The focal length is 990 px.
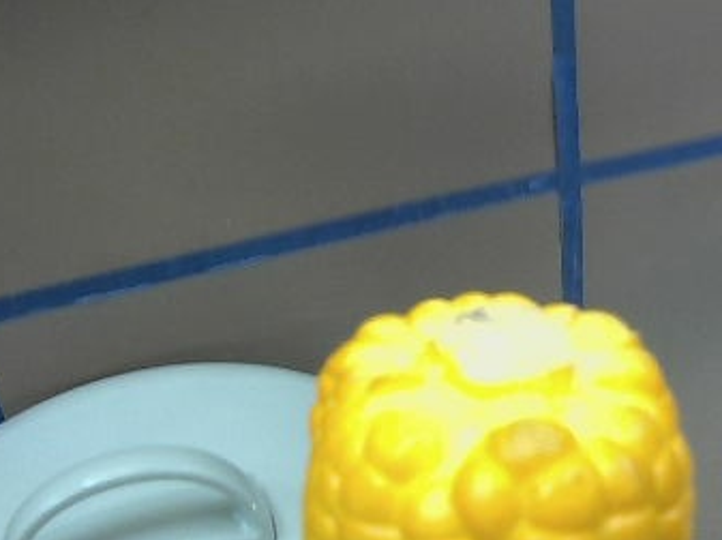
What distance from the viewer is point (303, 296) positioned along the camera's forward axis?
1.265 feet

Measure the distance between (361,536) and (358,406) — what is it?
0.57 inches

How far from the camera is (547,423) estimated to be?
104 mm

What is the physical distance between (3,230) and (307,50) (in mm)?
121

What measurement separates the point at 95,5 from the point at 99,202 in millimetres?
68

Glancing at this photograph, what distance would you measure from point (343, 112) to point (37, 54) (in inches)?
4.14

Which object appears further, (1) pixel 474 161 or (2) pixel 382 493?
(1) pixel 474 161

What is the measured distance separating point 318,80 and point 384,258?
0.077m

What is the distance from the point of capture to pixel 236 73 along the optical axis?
341 mm

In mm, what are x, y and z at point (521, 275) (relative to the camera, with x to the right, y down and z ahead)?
(67, 2, 410)

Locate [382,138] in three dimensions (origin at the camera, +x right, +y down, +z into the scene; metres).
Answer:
(0.008, -0.049, 0.367)

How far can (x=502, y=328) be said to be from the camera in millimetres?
117

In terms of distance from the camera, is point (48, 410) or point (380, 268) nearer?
point (48, 410)

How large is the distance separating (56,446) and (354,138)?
0.494ft

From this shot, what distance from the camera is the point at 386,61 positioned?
35.4 centimetres

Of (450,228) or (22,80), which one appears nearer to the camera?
(22,80)

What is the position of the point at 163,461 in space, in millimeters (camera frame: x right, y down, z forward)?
(-62, 60, 314)

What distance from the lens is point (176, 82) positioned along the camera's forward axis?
33.7 centimetres

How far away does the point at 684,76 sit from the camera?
391 millimetres

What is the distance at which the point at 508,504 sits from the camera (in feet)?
0.332

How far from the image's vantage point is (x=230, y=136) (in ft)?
1.149

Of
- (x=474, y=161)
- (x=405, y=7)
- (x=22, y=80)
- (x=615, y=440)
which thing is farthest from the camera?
(x=474, y=161)

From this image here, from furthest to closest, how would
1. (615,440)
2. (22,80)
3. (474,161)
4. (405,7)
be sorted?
(474,161) → (405,7) → (22,80) → (615,440)
